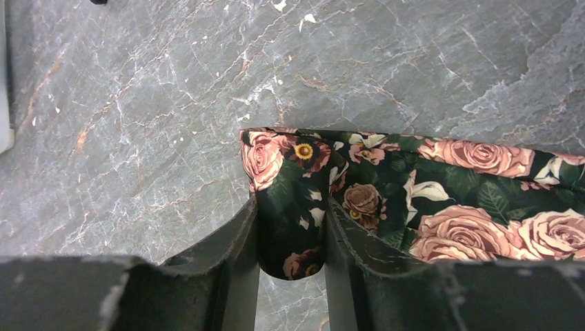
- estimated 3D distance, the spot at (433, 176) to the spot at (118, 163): 9.7 inches.
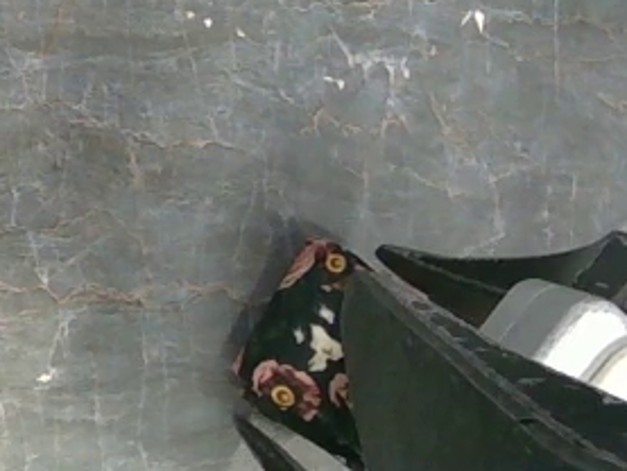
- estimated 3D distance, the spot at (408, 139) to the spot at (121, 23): 5.1 inches.
